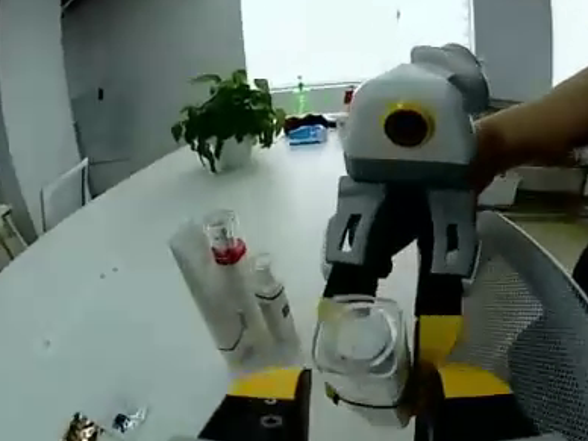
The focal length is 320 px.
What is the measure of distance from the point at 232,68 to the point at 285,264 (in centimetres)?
239.0

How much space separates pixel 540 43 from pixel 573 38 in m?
0.353

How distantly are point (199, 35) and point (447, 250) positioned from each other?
9.550ft

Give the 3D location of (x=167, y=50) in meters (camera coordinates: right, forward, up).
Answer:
(-1.238, 2.501, 1.531)

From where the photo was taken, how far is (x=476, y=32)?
5.700 feet

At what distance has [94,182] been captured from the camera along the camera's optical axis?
11.215 ft

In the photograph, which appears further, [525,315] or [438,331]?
[525,315]

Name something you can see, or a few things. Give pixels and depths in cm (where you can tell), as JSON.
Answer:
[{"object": "white table", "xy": [62, 314]}, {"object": "small white bottle", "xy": [270, 300], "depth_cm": 34.9}, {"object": "potted plant", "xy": [226, 118], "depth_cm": 98.2}, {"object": "red collar", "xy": [226, 258], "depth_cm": 35.1}, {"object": "white tube", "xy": [202, 293], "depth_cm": 30.8}, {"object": "clear cap", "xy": [361, 344]}]

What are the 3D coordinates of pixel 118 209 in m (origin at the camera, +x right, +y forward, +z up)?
(-0.591, 0.956, 0.036)

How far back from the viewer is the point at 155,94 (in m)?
2.724

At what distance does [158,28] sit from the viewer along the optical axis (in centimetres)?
241.7

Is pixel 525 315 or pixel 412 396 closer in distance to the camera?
pixel 412 396

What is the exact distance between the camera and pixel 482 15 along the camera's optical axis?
5.454ft

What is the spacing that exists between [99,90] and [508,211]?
413.4 cm

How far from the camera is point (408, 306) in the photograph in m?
0.404

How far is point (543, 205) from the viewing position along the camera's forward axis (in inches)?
77.98

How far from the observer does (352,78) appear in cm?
227.9

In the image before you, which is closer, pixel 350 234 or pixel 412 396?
pixel 412 396
